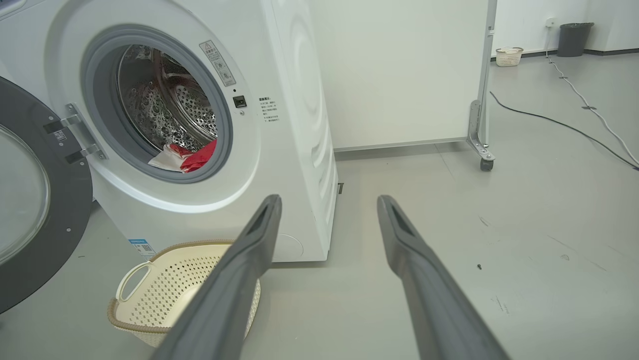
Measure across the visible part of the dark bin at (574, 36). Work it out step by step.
Real span ≈ 27.1 cm
Opposite edges: (572, 56), (577, 23)
Span in pixels = √((577 - 572)² + (56 - 23)²) = 33 px
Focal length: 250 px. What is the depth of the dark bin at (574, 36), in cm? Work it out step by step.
Depth = focal length × real span / span in pixels = 250 × 27.1 / 33 = 205.3 cm
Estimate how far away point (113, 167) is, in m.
0.601
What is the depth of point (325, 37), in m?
0.899
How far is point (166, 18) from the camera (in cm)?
40.6
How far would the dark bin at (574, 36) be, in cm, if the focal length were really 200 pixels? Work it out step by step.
Depth = focal length × real span / span in pixels = 200 × 27.1 / 33 = 164.2 cm
